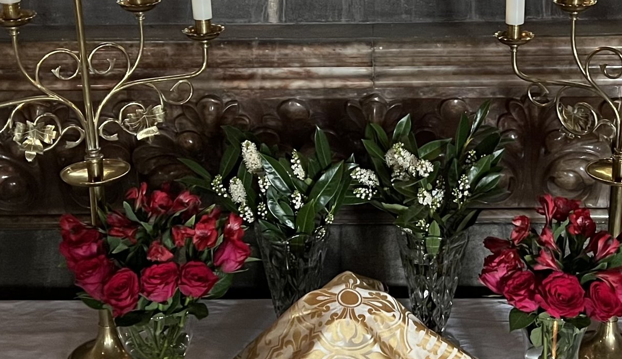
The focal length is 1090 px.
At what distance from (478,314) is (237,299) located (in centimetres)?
42

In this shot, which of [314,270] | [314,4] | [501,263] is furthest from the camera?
[314,4]

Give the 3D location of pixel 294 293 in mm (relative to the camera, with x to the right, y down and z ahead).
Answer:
(-24, 172, 1627)

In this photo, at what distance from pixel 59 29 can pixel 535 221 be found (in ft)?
2.92

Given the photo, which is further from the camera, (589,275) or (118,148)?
(118,148)

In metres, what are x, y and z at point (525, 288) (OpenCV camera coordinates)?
(0.27, 0.14, 1.35)

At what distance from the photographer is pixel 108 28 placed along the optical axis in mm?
1907

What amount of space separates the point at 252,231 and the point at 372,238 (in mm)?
212

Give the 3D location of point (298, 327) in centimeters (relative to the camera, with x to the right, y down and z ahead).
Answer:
(-2, 19, 141)

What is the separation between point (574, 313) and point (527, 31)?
583 mm

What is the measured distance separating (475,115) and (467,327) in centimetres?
34

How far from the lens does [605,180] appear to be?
1.51 metres

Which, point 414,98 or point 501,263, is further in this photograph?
point 414,98

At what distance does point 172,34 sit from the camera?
6.07ft

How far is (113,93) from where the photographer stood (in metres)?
1.51

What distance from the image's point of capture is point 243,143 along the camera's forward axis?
1667 mm

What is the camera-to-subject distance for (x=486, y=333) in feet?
5.62

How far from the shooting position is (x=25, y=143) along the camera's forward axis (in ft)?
5.00

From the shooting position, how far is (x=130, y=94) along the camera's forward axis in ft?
6.07

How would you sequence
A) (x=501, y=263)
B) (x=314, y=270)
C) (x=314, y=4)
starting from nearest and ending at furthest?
(x=501, y=263) → (x=314, y=270) → (x=314, y=4)

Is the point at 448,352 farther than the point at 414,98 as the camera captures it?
No

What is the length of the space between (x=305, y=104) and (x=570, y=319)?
0.67m
